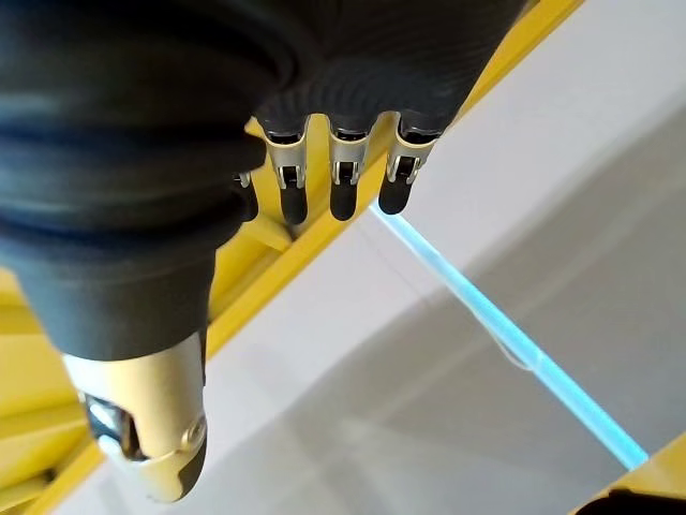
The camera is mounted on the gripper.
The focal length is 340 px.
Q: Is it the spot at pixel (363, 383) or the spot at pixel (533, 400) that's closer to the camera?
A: the spot at pixel (533, 400)
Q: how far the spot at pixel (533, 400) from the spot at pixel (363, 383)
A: 29.9 cm
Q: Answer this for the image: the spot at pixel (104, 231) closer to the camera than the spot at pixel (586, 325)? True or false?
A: true
